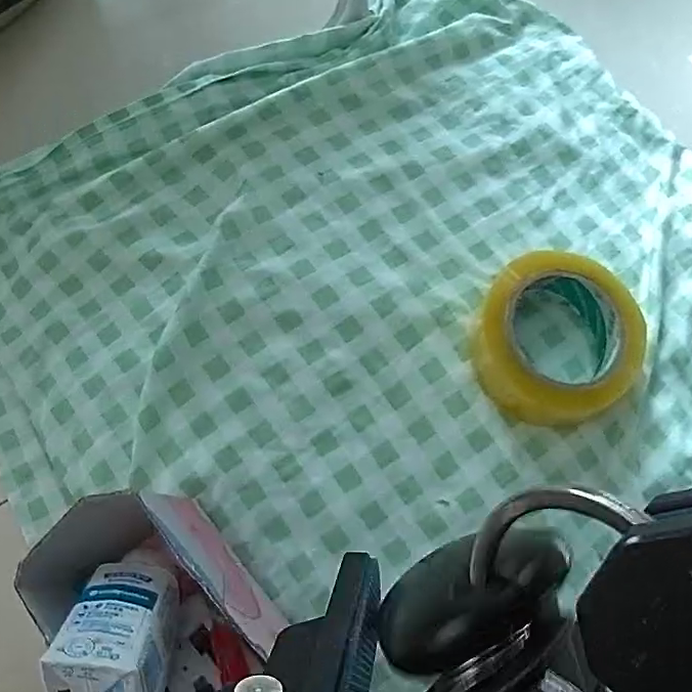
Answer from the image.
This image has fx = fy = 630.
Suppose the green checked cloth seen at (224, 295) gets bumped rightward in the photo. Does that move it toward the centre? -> Yes
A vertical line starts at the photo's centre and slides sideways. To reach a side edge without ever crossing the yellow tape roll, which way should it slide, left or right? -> Left
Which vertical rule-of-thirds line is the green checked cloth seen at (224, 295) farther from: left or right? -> Right
